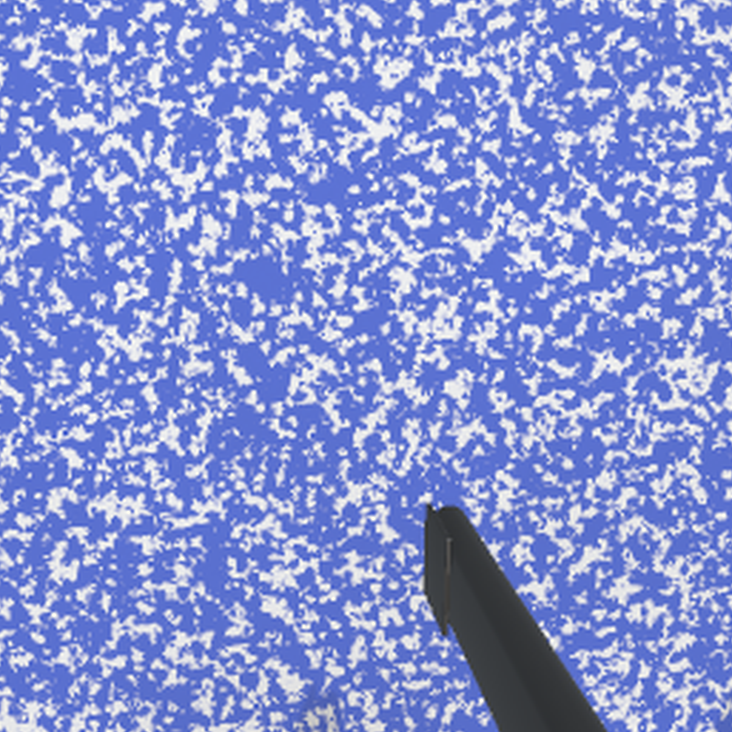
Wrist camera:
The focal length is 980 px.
I want to know how far point (158, 29) is from the camera. Give it in cm. 15.5 centimeters.
Give me the direct distance from point (645, 189) to point (528, 249). Give it in cm. 2.2 centimeters.
Could you estimate how far point (571, 528) is from the camera? Give it in cm. 18.2 centimeters.
Distance from camera to point (645, 189): does it exceed 30 centimeters? Return a boolean. False
For the log: distance between point (571, 528) and point (118, 269)? Give it in cm. 9.2 centimeters.
Compute the depth of point (528, 249) in camera coordinates. Give it in cm. 17.2 centimeters.
What is the distance between the camera and point (118, 269)? Give it in cm. 16.2 centimeters.
